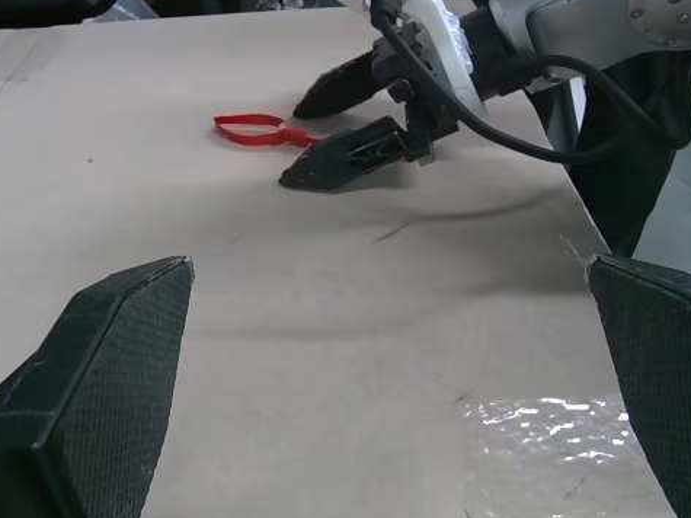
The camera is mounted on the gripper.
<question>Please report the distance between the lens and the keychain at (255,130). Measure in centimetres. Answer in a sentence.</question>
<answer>The keychain at (255,130) appears at a camera distance of 38.1 cm.</answer>
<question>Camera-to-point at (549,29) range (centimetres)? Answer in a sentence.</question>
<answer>Looking through the camera, the point at (549,29) is about 28.6 cm away.</answer>
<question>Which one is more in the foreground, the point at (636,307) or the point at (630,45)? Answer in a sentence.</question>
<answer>Measured from the camera, the closer of the point at (636,307) and the point at (630,45) is the point at (636,307).</answer>
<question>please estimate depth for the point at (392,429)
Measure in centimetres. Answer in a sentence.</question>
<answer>From the lens, the point at (392,429) is about 22.0 cm away.</answer>
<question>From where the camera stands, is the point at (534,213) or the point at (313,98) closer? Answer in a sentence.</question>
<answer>The nearer to the camera, of the point at (534,213) and the point at (313,98), is the point at (534,213).</answer>
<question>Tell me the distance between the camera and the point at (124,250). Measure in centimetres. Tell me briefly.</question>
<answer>The point at (124,250) sits 29.8 cm from the camera.</answer>
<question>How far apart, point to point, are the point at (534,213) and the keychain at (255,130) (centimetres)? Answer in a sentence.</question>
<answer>As the crow flies, the point at (534,213) to the keychain at (255,130) is 18.9 cm.</answer>
